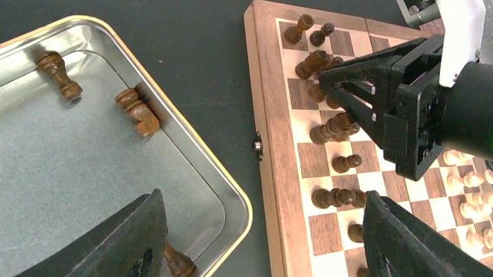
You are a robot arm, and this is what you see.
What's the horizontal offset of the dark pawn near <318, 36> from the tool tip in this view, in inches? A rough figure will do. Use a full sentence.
Centering the tool tip on the dark pawn near <318, 36> calls for a sideways translation of 2 in to the right.
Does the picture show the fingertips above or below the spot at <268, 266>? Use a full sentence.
The fingertips appear above the spot at <268, 266> in the picture.
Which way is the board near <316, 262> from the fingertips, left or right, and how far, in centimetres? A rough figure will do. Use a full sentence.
The lateral shift required before the jaws line up with the board near <316, 262> is 4 cm to the right.
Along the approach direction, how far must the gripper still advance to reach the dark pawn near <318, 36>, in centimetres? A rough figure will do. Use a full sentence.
For the fingertips to be even with the dark pawn near <318, 36>, the arm must advance 25 cm.
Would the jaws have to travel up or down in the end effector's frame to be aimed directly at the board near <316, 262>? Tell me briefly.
It's down.
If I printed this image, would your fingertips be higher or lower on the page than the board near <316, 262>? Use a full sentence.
In the image, the fingertips appear higher than the board near <316, 262>.
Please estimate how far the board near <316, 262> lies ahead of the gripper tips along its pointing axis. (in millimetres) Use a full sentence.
Projected onto the approach axis, the distance from the fingertips to the board near <316, 262> comes to 109 mm.
